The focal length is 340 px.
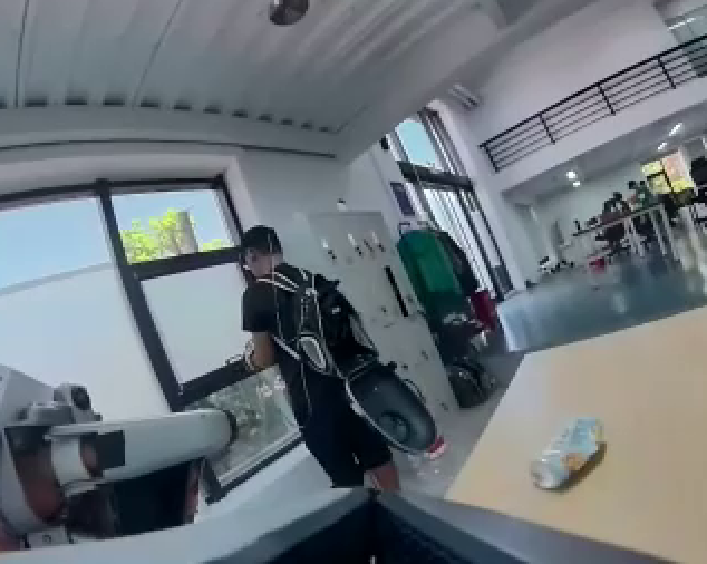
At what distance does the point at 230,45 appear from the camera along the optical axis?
1.73 metres

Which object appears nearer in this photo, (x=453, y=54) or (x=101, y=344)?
(x=101, y=344)

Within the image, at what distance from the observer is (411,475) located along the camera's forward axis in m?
1.82

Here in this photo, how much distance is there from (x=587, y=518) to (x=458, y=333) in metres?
2.88

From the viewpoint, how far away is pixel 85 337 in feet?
5.29

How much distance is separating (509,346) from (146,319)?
279.7 cm

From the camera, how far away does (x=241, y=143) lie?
7.842 ft

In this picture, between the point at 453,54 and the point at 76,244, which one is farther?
the point at 453,54

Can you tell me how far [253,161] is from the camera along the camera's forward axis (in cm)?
248.2

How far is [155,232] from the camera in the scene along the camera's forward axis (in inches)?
82.96

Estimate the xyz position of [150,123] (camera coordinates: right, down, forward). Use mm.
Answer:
(-1238, -990, 1874)

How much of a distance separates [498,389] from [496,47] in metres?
2.66

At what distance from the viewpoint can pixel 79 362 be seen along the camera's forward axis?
1.54 metres

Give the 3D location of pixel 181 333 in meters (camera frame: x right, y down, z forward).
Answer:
(-1.072, 0.298, 1.985)

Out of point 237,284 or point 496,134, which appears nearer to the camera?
point 237,284

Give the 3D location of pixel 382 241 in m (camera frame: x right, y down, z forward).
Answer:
(0.213, -0.301, 2.513)

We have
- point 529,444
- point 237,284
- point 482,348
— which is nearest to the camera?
point 529,444

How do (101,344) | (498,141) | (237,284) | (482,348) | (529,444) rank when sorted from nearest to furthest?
(529,444) → (101,344) → (237,284) → (482,348) → (498,141)

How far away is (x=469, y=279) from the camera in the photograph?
331.1cm

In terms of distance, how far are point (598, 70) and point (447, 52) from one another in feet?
11.89

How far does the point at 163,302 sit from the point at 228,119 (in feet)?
4.47

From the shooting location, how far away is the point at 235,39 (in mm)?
1694

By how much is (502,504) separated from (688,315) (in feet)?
2.57
